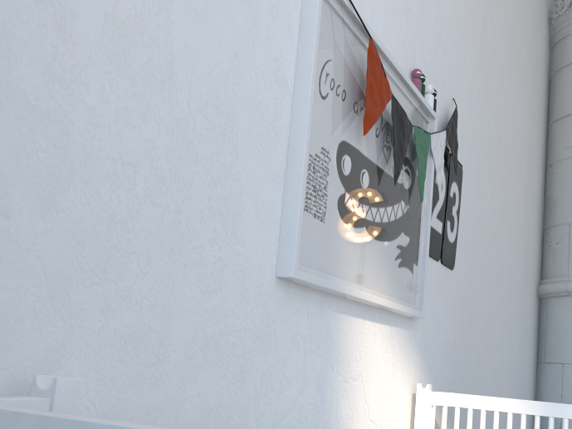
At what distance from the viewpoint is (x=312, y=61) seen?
113 centimetres

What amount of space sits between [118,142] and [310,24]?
1.58ft

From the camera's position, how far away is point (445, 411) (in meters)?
1.71

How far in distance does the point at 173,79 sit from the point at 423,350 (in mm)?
1139

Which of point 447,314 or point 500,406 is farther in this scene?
point 447,314

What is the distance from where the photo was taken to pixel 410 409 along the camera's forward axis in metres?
1.68

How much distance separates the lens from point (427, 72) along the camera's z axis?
1793mm

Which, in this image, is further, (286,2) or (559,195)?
(559,195)

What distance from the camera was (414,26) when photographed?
5.58ft

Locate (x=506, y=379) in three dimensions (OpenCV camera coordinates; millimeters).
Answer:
(865, 647, 2818)

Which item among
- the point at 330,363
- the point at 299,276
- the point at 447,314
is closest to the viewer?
the point at 299,276

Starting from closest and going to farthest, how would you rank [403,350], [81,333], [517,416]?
[81,333]
[403,350]
[517,416]

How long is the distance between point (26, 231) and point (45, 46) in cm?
17

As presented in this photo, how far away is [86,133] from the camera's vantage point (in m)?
0.73

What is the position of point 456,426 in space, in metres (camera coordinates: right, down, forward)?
(0.40, 0.50, 1.70)

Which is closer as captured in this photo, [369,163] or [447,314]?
[369,163]

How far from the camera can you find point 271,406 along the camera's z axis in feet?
3.51

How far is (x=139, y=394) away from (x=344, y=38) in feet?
2.36

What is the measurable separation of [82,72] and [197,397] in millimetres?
408

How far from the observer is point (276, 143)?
1086mm

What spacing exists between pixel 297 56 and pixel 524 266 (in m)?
2.33

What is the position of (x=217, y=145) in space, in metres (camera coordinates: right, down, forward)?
(-0.09, -0.09, 0.94)

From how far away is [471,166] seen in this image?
2.24 meters
